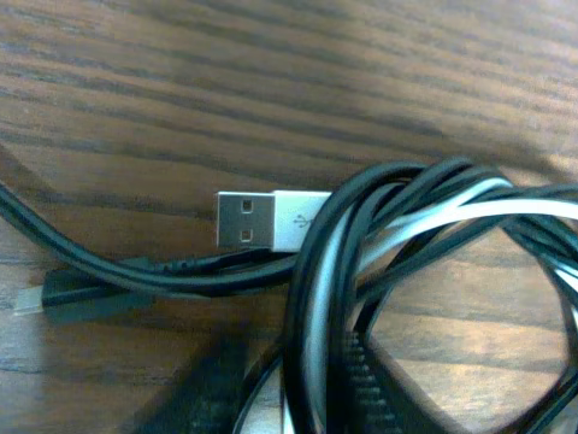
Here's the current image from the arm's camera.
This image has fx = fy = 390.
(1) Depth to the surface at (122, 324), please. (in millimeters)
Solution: Roughly 91 millimeters.
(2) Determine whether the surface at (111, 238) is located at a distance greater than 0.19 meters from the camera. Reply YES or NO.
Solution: NO.
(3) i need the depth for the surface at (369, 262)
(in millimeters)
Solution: Roughly 99 millimeters.
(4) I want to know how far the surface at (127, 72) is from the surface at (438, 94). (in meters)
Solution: Roughly 0.087 meters.
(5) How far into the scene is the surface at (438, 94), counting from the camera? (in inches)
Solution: Roughly 4.6 inches.
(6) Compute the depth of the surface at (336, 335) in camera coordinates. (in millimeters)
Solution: Roughly 87 millimeters.
